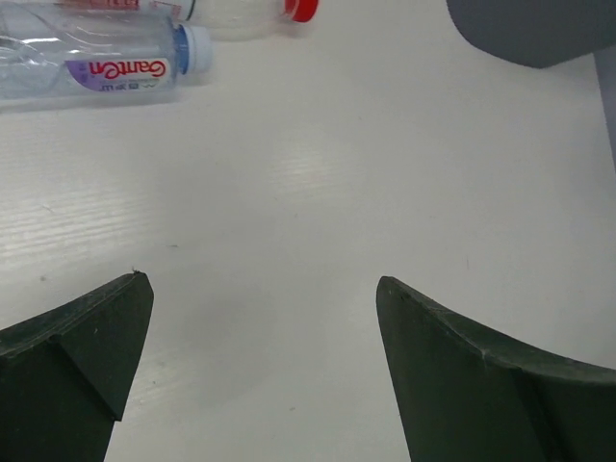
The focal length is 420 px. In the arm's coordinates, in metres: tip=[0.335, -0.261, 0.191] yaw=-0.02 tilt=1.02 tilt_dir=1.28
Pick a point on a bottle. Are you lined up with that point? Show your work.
Bottle: pixel (4, 50)
Where the gripper would land if it went straight down: (174, 274)
Gap right in the image ≈ -0.111 m
Gap up in the image ≈ 0.131 m
Image right, in the arm's axes = (cos(yaw), sin(yaw)) = (cos(-0.02), sin(-0.02)) = (1.000, -0.020)
Image up, in the arm's axes = (-sin(yaw), cos(yaw)) = (0.020, 1.000)
Move = gap right · image right + gap up · image up = -0.111 · (1.000, -0.020) + 0.131 · (0.020, 1.000) = (-0.108, 0.133) m
Goal = tip + move = (0.335, -0.261) + (-0.108, 0.133) = (0.227, -0.128) m
Length of the move = √((-0.108)² + 0.133²) = 0.171 m
Lined up (within 0.02 m)? 0.171 ≥ 0.02, so no
